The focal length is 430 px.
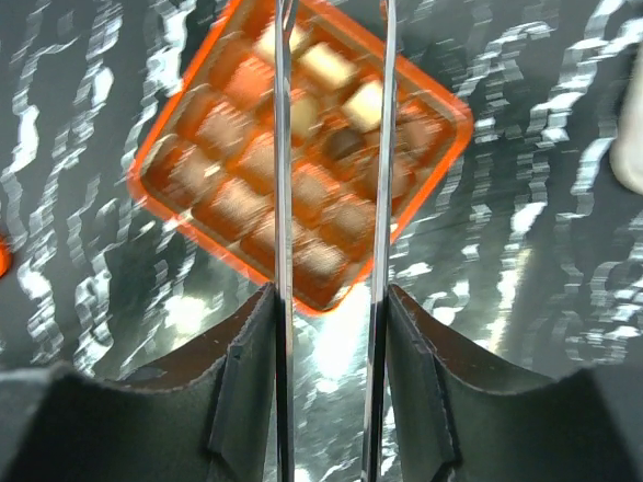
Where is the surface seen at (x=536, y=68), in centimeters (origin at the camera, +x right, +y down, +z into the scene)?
(17.0, -13.6, 33.0)

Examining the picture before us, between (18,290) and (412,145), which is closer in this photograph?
(412,145)

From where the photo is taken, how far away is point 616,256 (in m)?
0.35

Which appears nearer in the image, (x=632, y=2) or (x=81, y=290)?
(x=632, y=2)

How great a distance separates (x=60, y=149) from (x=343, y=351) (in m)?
0.30

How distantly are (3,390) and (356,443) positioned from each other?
409 mm

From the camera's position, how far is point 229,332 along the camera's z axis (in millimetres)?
100

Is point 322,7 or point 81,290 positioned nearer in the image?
point 322,7

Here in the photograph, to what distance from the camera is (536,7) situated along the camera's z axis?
1.058ft

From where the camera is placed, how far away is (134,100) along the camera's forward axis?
1.174ft

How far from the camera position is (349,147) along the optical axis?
330mm

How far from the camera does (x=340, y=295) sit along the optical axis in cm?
32.1

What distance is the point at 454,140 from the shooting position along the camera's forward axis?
0.958ft

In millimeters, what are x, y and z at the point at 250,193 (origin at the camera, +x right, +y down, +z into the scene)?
(-59, -39, 357)

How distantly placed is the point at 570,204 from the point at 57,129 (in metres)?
0.43

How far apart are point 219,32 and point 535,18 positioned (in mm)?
240

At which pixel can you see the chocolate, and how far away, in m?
(330, 68), 0.319 m

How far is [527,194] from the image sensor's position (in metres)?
0.35
